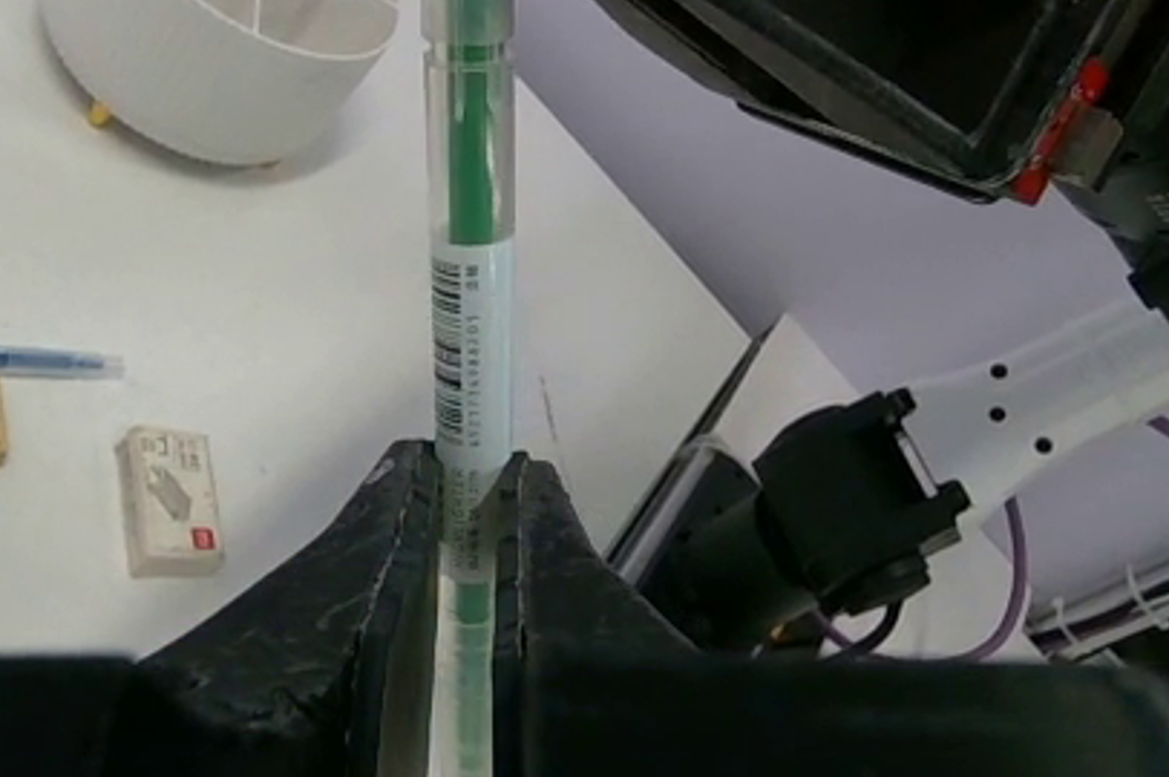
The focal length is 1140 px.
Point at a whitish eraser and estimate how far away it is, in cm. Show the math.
Pixel: (168, 499)
Edges: (164, 430), (177, 574)
Apparent size = sqrt((177 - 164)**2 + (574 - 430)**2) = 145 px
Physical size ~ 5.5 cm
Distance from the camera = focal length * physical size / apparent size = 1140 * 5.5 / 145 = 43.2 cm
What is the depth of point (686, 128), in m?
0.79
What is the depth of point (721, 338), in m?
0.76
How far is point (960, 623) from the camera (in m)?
0.74
